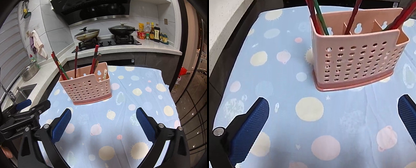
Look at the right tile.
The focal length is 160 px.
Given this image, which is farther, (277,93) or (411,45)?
(411,45)

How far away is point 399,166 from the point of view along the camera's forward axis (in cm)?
23.1

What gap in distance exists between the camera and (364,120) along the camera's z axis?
28.8cm

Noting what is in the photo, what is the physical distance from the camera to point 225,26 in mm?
381

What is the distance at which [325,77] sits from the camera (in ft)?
0.98

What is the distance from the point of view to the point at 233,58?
44.5cm

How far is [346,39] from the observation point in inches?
8.48

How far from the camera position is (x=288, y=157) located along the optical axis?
0.849 ft

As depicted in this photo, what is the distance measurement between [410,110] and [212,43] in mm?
421

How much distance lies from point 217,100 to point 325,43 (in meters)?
0.34

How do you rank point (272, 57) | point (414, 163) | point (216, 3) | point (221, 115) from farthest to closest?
point (216, 3), point (272, 57), point (221, 115), point (414, 163)

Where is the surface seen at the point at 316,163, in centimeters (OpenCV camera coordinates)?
(0.2, 13.8, 25.2)

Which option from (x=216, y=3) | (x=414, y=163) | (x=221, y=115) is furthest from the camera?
(x=216, y=3)

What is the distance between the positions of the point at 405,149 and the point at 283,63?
1.045 ft

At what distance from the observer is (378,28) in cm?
27.3

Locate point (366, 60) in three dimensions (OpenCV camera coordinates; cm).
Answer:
(9.4, -3.9, 26.6)

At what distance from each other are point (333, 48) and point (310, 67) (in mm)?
137

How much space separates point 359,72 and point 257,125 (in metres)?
0.23

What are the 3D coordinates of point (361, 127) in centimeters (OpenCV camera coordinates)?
(8.7, 8.4, 28.2)

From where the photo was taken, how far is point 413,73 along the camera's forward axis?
1.107 ft

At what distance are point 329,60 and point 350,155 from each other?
0.17m

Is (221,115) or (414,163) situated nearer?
(414,163)

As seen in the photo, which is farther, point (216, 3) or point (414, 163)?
point (216, 3)
